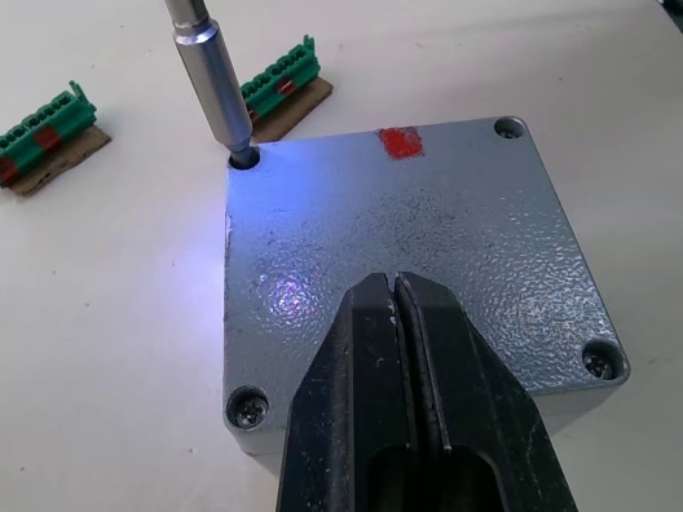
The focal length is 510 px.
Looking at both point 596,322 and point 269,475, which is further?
point 269,475

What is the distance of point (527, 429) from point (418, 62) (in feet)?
0.60

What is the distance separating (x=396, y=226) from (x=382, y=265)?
1.0 cm

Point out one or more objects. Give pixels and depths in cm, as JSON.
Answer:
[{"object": "lid", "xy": [446, 226], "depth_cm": 10.9}]

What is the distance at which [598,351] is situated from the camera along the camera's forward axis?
95 mm

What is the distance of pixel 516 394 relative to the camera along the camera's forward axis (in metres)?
0.07

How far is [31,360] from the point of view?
0.484 ft

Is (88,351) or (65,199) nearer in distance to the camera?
(88,351)

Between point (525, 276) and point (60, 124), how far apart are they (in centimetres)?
17.3

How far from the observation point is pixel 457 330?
3.17 inches

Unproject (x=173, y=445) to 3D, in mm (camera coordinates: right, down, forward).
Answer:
(-44, 49, 132)

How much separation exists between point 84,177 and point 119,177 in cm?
1.4

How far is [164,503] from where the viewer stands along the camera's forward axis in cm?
12.5

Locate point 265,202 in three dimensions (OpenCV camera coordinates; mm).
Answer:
(-17, -12, 115)

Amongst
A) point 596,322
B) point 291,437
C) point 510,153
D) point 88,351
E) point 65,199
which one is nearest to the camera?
point 291,437

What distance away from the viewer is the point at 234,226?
112 millimetres

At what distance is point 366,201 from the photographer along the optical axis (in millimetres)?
113

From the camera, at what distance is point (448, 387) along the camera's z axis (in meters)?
0.07
